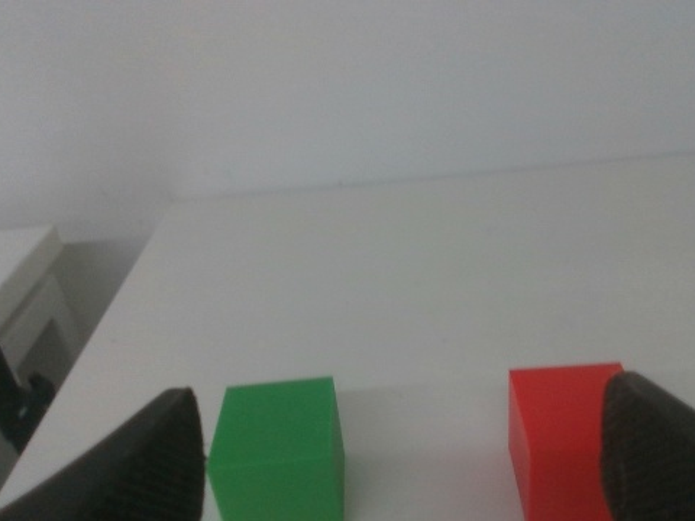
(1) nearer the camera? the spot at pixel [590, 333] or the spot at pixel [190, 180]
Solution: the spot at pixel [590, 333]
(2) How far is the spot at pixel [41, 285] from me, looking through this camera?
Solution: 64.3cm
(3) Compared with the spot at pixel [155, 151], is the spot at pixel [540, 388] closer to the camera?
Solution: yes
(4) Assess if the spot at pixel [99, 177] is at a larger distance from the camera than the spot at pixel [296, 482].
Solution: yes
